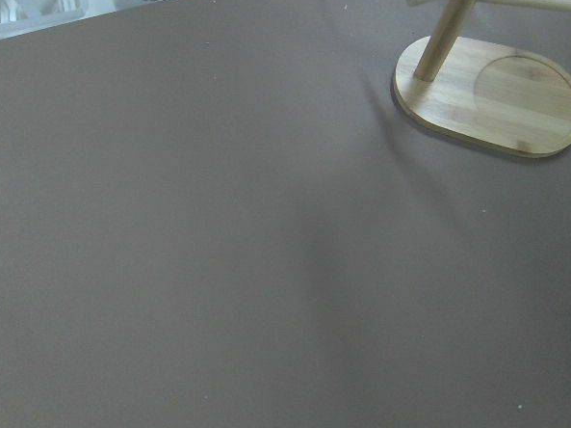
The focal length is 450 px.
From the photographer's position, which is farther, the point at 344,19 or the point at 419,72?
the point at 344,19

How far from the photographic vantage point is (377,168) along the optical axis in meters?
0.479

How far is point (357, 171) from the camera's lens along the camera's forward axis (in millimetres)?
477

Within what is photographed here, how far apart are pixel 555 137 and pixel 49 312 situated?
1.802ft

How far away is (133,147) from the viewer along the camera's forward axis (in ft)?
1.565

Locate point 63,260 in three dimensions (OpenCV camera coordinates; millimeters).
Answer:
(-215, 45, 432)

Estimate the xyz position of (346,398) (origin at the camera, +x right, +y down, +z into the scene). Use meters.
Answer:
(0.054, 0.165, 0.397)

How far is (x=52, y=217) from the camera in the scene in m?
0.447

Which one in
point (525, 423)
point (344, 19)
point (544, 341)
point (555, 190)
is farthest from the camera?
point (344, 19)

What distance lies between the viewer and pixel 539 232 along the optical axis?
0.460 m

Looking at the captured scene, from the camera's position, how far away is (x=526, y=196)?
47.3 cm

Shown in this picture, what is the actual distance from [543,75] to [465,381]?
1.178 feet

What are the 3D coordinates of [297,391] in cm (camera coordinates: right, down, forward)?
(1.0, 15.9, 39.7)

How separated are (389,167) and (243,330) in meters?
0.227

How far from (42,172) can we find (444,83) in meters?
0.446

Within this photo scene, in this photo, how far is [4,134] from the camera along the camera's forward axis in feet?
1.566

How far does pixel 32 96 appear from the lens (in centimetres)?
49.5

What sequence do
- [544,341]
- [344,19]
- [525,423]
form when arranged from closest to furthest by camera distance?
[525,423] → [544,341] → [344,19]

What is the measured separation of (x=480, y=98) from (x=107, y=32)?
0.437 meters

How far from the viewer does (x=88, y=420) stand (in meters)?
0.383

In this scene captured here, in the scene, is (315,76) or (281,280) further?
(315,76)

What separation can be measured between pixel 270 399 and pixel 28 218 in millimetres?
295

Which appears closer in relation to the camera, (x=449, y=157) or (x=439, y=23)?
(x=439, y=23)
